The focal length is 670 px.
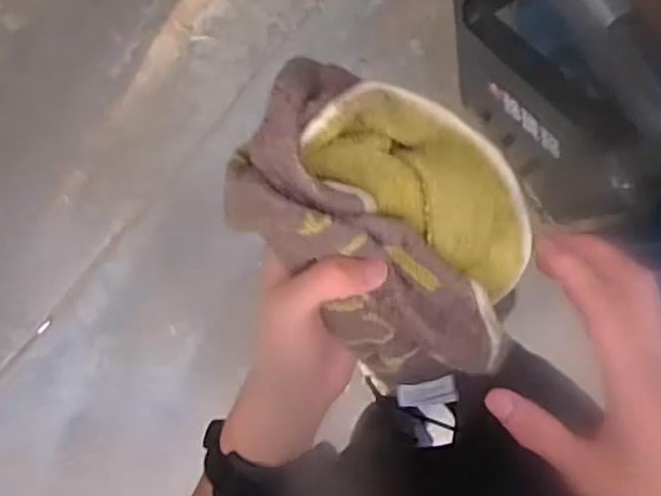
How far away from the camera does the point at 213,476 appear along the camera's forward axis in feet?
1.221

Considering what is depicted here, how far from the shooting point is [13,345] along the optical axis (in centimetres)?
142.8

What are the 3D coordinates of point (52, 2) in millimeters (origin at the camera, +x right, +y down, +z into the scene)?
(-603, -532, 1466)

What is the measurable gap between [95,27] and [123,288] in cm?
55.4

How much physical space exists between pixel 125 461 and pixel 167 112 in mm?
806

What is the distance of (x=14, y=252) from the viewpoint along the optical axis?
140.6 centimetres

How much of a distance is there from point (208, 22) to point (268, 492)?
1.278 metres

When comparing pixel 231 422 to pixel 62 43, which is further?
pixel 62 43

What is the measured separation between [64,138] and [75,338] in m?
0.434

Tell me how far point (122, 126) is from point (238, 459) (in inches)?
48.78

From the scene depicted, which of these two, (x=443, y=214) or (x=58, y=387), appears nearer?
(x=443, y=214)

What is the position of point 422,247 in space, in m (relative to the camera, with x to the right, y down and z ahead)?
(0.042, 0.000, 0.307)

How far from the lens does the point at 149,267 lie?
1.489 m

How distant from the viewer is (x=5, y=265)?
1.402 metres

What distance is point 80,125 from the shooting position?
1.445 m

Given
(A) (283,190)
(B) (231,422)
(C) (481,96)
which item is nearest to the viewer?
(A) (283,190)

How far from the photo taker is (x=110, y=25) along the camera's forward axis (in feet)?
4.679

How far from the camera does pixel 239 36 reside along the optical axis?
1487 mm

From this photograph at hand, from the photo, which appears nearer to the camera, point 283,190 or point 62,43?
point 283,190

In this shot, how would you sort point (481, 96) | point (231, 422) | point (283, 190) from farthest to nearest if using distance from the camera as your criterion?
point (481, 96) > point (231, 422) > point (283, 190)

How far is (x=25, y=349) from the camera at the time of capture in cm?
144.1

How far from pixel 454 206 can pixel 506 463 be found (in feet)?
0.763

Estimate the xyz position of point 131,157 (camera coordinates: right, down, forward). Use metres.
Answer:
(-0.440, -0.199, 1.484)
